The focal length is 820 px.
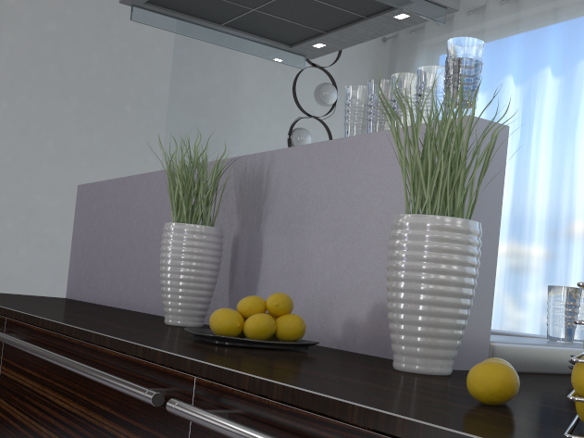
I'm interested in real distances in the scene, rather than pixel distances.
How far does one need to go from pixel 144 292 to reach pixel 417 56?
14.1 ft

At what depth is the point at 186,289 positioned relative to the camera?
1969mm

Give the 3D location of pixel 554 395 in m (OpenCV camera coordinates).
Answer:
(0.36, 0.24, 1.10)

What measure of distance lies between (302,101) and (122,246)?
371 centimetres

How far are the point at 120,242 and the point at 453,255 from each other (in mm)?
1784

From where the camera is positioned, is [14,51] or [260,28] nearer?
[260,28]

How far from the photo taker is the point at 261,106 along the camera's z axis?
6132 millimetres

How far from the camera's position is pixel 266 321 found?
149 centimetres

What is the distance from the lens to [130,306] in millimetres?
2681

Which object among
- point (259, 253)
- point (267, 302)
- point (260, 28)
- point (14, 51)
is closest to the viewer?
point (267, 302)

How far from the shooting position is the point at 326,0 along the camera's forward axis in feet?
10.1

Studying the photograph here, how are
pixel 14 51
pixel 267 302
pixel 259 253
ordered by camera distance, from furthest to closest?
pixel 14 51
pixel 259 253
pixel 267 302

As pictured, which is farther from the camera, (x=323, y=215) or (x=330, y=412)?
(x=323, y=215)

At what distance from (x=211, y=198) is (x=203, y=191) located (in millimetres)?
27

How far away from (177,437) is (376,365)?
0.36 meters

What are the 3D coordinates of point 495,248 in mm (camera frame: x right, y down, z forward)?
(367, 53, 1462)

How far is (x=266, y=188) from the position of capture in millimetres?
2019

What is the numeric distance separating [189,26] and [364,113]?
1.87 meters

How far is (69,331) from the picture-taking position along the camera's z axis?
5.39ft

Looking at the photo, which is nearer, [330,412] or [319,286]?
[330,412]

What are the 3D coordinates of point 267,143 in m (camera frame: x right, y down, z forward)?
(-0.18, -0.56, 6.15)

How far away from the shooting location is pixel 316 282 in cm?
177

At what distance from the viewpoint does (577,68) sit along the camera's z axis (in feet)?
16.4
